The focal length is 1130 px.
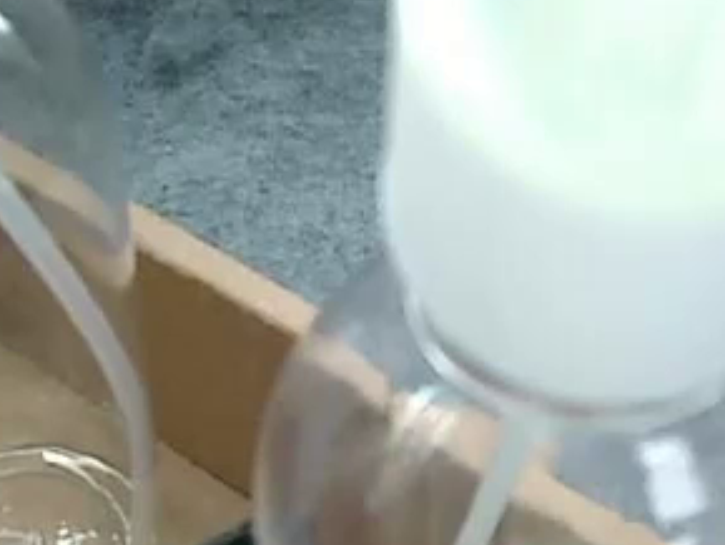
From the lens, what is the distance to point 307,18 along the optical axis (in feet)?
0.83

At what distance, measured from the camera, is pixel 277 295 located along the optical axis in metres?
0.14

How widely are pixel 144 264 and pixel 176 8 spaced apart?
0.12 metres

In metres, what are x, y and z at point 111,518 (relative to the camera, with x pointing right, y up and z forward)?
(-0.036, -0.035, 0.163)

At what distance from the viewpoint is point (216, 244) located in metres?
0.21

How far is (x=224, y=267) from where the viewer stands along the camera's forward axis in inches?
5.70

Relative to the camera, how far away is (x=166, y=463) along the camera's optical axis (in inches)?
6.79

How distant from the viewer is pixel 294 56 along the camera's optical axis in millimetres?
244

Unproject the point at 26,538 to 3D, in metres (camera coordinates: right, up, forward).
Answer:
(-0.047, -0.037, 0.160)

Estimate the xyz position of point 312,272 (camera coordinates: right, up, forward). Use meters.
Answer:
(-0.009, 0.000, 0.204)

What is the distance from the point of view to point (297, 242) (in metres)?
0.21

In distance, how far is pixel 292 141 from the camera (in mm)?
226

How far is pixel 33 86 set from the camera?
9.1cm
